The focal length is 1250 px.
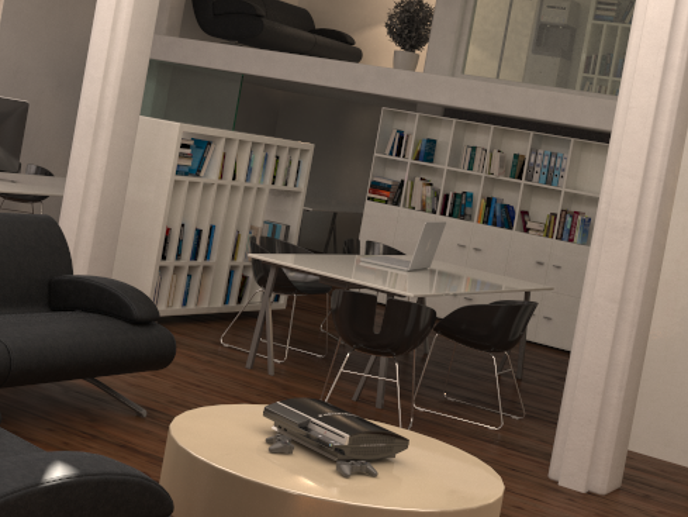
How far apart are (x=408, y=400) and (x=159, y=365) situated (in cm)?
274

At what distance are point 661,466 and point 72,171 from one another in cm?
541

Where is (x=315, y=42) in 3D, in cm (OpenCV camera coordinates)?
(-44, -340, 1950)

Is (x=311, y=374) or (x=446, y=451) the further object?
(x=311, y=374)

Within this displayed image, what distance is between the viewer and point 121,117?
10722 millimetres

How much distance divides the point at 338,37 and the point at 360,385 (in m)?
11.7

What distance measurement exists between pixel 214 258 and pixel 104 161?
76.0 inches

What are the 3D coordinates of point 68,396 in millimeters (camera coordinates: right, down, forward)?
(-1864, 927, 8499)

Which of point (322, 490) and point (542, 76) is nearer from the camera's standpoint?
point (322, 490)

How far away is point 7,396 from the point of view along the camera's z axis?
8.21 metres

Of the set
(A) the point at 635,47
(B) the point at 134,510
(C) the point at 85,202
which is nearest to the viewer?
(B) the point at 134,510

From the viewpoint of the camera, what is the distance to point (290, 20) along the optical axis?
20.6 metres

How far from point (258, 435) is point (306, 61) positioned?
1053 cm

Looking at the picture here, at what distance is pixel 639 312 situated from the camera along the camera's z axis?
8.37 m

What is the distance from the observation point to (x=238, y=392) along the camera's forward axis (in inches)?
377

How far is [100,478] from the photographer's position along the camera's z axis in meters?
4.25

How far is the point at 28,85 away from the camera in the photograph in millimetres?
16698

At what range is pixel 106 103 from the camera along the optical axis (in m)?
10.6

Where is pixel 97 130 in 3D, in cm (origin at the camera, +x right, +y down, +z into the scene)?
(-212, -110, 1067)

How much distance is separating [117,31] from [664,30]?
473 cm

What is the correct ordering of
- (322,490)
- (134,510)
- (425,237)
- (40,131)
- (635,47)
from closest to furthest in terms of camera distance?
(134,510)
(322,490)
(635,47)
(425,237)
(40,131)

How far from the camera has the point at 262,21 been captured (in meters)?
18.2
